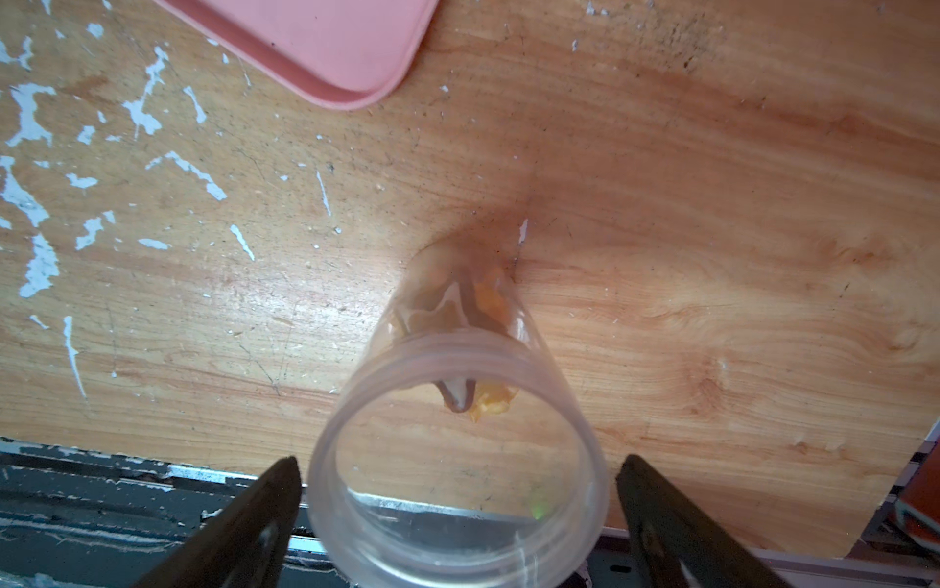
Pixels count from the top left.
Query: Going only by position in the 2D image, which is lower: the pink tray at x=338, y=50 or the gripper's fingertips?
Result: the gripper's fingertips
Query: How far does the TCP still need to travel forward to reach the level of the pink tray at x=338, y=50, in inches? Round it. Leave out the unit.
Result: 4
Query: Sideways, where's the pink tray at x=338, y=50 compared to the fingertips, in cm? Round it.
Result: left: 6
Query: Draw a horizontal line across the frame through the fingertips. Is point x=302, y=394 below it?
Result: no
